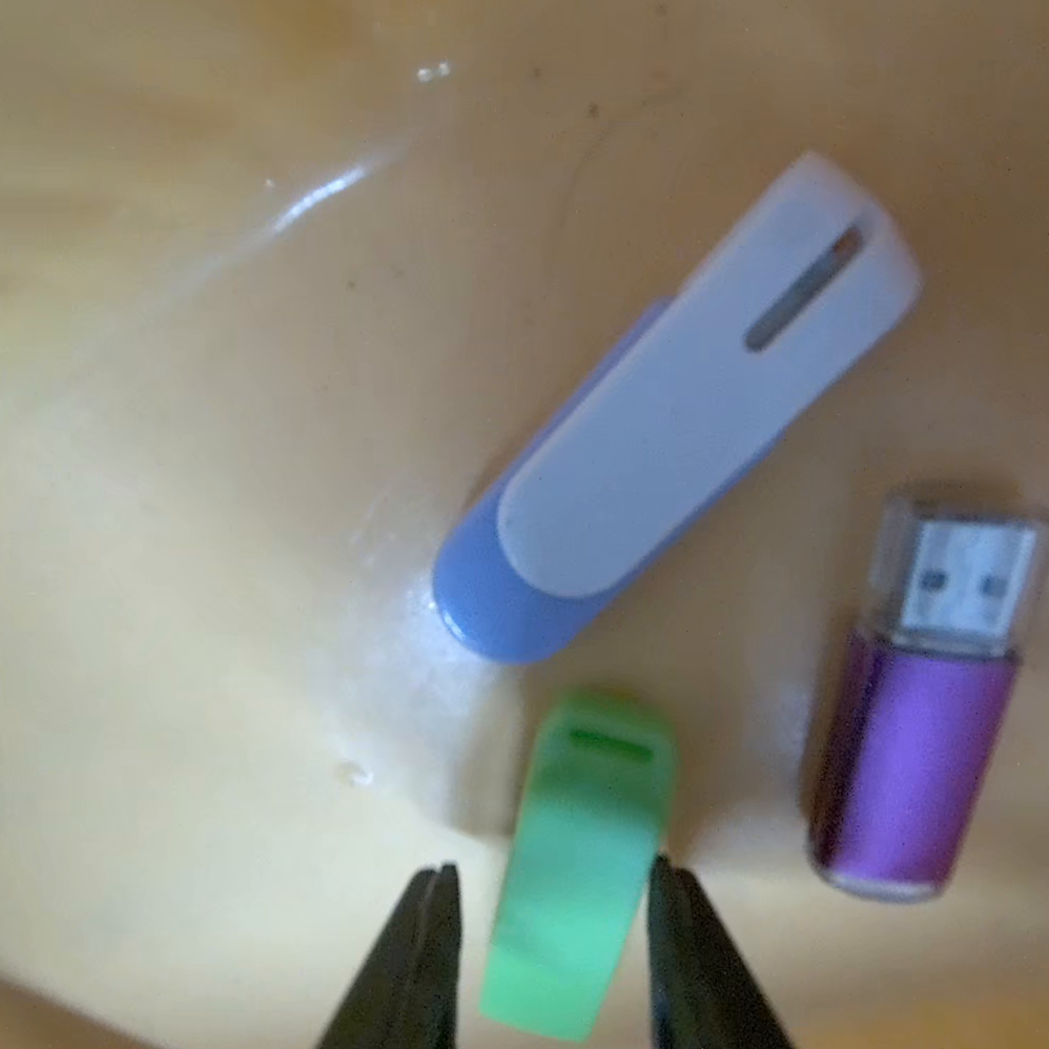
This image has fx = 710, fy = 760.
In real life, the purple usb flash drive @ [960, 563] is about 47 millimeters long.
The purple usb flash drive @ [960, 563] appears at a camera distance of 73 millimeters.
